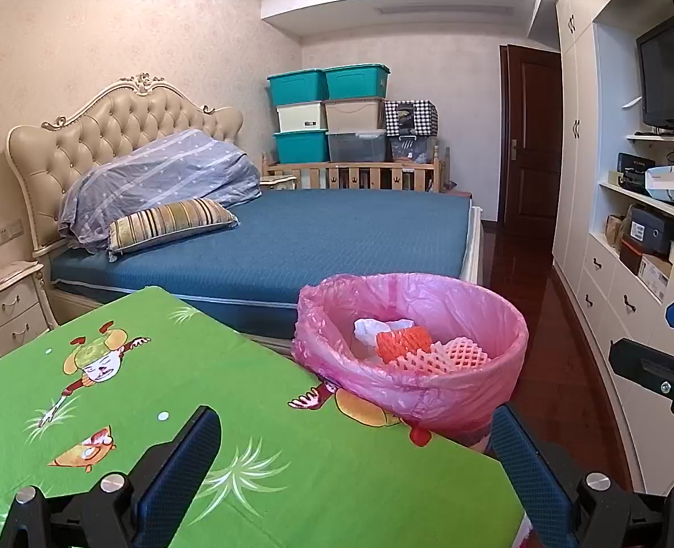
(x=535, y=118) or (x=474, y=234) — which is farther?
(x=535, y=118)

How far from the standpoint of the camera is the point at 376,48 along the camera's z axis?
3.519 meters

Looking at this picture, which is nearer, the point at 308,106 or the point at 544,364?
the point at 544,364

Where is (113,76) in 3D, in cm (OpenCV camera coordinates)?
(-149.9, -136.8, 171.9)

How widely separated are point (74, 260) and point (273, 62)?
10.143 ft

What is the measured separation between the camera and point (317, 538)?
160 mm

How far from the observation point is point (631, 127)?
4.188 ft

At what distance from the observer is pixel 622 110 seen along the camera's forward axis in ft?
4.177

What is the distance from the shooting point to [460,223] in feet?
4.636

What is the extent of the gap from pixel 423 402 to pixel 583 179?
2161mm

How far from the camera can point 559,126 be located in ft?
9.426

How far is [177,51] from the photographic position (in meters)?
2.188

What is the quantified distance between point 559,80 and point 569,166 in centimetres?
153.6

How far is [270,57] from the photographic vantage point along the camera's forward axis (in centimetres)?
332.0

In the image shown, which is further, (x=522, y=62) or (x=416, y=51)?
(x=416, y=51)

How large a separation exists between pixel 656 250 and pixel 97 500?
1483mm

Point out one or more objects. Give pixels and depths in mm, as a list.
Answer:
- pink liner (412, 354): 303 mm
- green tablecloth (317, 527): 166 mm

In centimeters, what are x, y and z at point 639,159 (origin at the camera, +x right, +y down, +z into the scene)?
(152.6, -65.7, 123.4)
